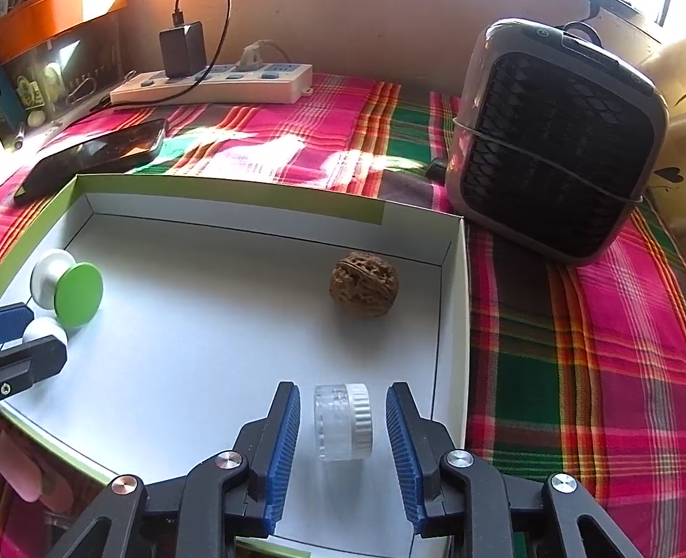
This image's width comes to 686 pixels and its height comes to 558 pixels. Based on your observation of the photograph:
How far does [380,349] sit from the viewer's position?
150 mm

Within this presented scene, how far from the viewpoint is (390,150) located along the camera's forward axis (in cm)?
26.8

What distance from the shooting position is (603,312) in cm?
17.5

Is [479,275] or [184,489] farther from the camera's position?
[479,275]

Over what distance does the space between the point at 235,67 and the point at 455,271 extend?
0.363 metres

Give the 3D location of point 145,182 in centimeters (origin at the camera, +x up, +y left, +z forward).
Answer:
(5.8, 11.4, 17.6)

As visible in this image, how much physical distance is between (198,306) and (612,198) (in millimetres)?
220

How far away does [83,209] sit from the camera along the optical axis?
190 mm

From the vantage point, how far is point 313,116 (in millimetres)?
305

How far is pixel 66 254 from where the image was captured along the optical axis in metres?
0.145

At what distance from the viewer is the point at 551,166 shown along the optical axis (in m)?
0.154

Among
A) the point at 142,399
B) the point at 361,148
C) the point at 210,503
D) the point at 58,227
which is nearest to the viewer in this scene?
the point at 210,503

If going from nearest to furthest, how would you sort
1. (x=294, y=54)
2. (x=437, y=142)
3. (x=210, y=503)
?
(x=210, y=503), (x=437, y=142), (x=294, y=54)

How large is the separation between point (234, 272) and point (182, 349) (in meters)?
0.048

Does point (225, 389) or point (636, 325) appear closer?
point (225, 389)

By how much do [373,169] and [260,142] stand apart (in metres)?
0.094

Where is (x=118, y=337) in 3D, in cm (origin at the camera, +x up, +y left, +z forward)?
(-2.7, 10.9, 14.4)

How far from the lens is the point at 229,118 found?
0.975ft

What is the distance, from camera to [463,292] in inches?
5.12

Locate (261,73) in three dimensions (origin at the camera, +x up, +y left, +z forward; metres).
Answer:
(0.220, 0.085, 0.322)

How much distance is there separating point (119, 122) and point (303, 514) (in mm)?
420

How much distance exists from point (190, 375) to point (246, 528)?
88 mm

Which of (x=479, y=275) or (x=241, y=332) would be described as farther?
(x=479, y=275)
